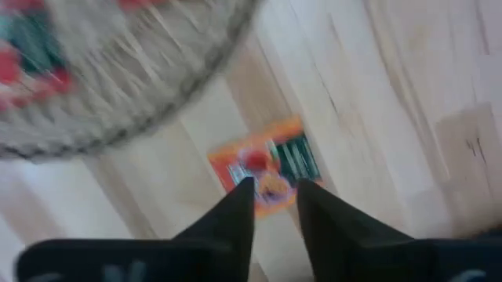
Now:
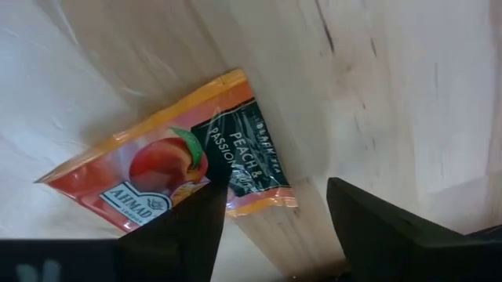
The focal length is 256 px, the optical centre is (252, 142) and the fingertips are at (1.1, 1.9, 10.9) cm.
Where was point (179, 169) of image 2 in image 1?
[265, 162]
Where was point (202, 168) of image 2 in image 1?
[277, 165]
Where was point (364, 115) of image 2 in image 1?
[354, 142]
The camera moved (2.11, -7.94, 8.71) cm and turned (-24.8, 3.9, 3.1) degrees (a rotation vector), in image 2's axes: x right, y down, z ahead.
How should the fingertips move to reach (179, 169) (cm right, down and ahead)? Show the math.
In image 1: (265, 162)
Lens distortion: small
Corrected for the turn = (265, 162) rotated by (24.8, -3.9, -3.1) degrees = (246, 47)
Shift in y = 47 - 169 = -122 px
Pixels from centre = 47 - 142 = -95 px
Depth = (focal length × move down - pixels from centre × move ahead) / shift = (256 × (-7.94) - (-95) × 8.71) / (-122) = (-2032.64 - (-827.45)) / (-122) = -1205.19 / (-122) = 9.9 cm
Right of the camera = (x - centre x) × depth / focal length = (179 - 252) × 9.9 / 256 = -2.8 cm
Down from the camera = (y - centre y) × depth / focal length = (169 - 142) × 9.9 / 256 = 1.0 cm
Offset = (right, down, depth) - fingertips = (-2.8, 1.0, 9.9) - (1.1, 1.9, 10.9) = (-3.9, -0.9, -1.0) cm
Would the fingertips close on that exact spot? maybe
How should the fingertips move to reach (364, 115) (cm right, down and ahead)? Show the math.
In image 1: (354, 142)
Lens distortion: small
Corrected for the turn = (354, 142) rotated by (24.8, -3.9, -3.1) degrees = (340, 19)
Shift in y = 19 - 115 = -96 px
Pixels from centre = 19 - 142 = -123 px
Depth = (focal length × move down - pixels from centre × move ahead) / shift = (256 × (-7.94) - (-123) × 8.71) / (-96) = (-2032.64 - (-1071.33)) / (-96) = -961.31 / (-96) = 10.0 cm
Right of the camera = (x - centre x) × depth / focal length = (364 - 252) × 10.0 / 256 = 4.4 cm
Down from the camera = (y - centre y) × depth / focal length = (115 - 142) × 10.0 / 256 = -1.1 cm
Offset = (right, down, depth) - fingertips = (4.4, -1.1, 10.0) - (1.1, 1.9, 10.9) = (3.3, -3.0, -0.9) cm
Would the fingertips close on that exact spot? no
